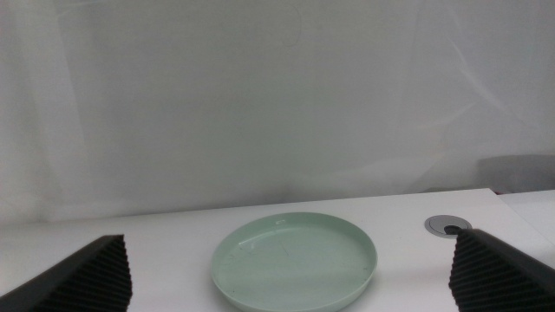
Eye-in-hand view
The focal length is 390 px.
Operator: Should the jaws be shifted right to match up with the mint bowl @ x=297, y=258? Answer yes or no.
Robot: yes
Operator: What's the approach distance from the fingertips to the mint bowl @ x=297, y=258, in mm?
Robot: about 291 millimetres
